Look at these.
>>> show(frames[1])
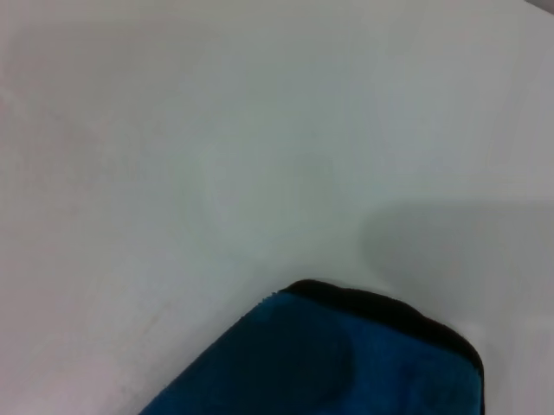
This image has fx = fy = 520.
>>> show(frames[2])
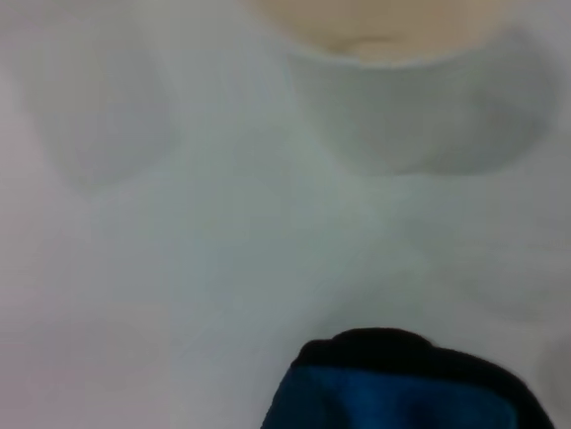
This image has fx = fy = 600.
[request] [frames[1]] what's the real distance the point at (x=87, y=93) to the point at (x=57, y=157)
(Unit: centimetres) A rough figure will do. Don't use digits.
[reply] three centimetres
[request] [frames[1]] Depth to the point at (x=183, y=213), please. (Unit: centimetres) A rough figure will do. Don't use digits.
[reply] twenty-one centimetres
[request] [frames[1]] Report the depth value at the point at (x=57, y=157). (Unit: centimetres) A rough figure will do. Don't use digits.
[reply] twenty-two centimetres
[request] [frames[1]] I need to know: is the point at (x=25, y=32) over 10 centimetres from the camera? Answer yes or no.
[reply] yes
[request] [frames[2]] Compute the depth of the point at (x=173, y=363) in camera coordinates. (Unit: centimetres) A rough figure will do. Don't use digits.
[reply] nineteen centimetres
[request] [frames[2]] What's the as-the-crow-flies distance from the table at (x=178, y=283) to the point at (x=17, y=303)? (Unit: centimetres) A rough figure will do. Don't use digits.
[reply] five centimetres
